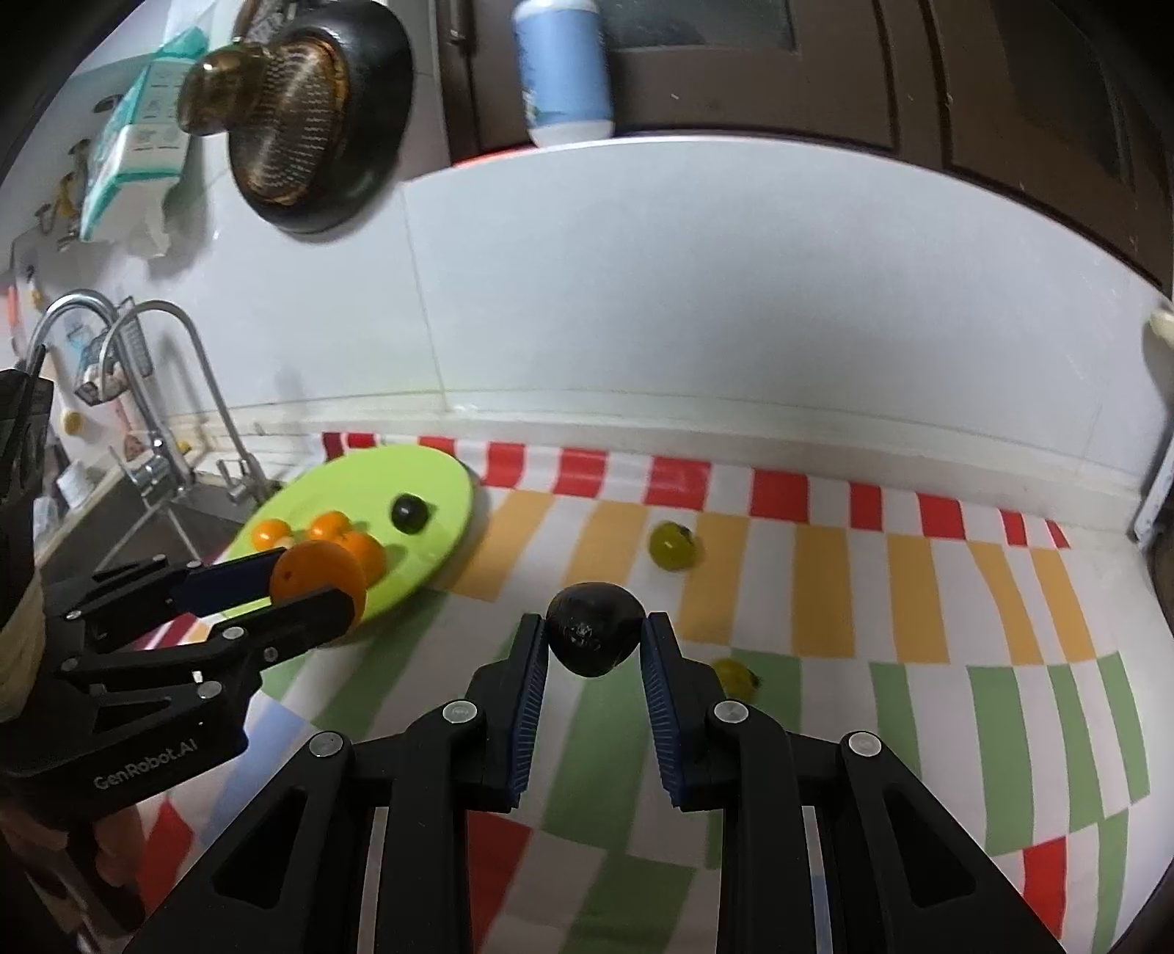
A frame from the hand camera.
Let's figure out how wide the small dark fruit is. about 2.7 centimetres
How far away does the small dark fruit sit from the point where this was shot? about 11.5 centimetres
